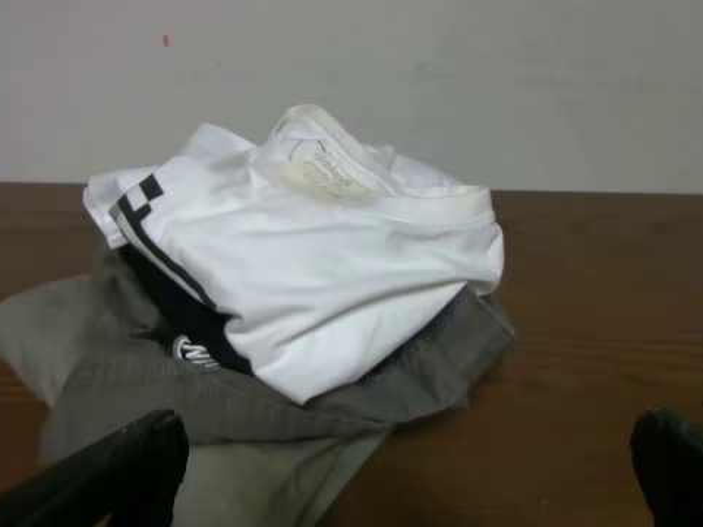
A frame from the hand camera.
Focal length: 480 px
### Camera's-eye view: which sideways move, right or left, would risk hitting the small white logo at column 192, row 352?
left

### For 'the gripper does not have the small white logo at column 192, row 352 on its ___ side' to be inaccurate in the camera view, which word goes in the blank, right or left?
left

